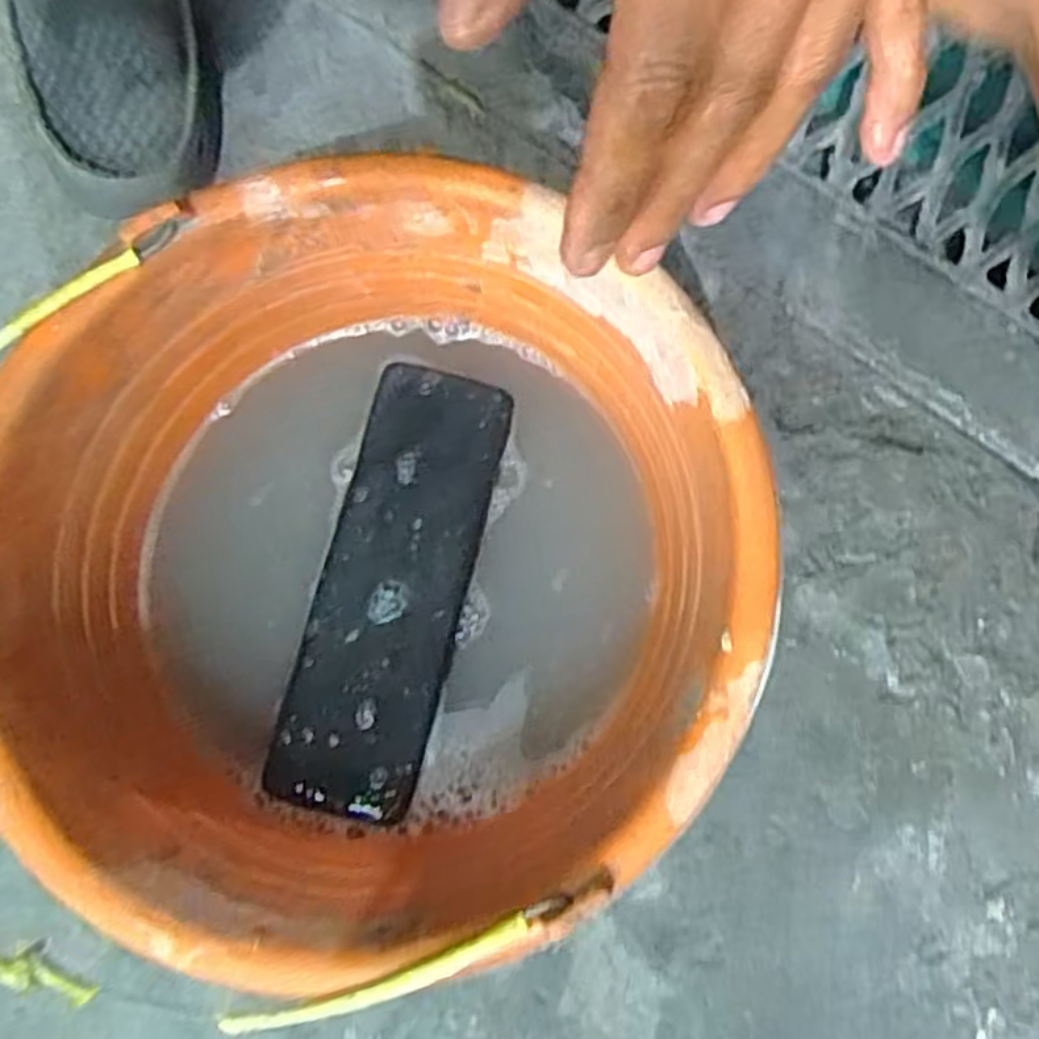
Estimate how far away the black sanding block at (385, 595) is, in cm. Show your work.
Endpoints: (453, 372), (330, 815)
Real size: about 19.2 cm
Size in the image = sqrt((453 - 330)^2 + (815 - 372)^2) = 460 px
Focal length: about 900 px
Distance = focal length * real size / size in the image = 900 * 19.2 / 460 = 37.6 cm
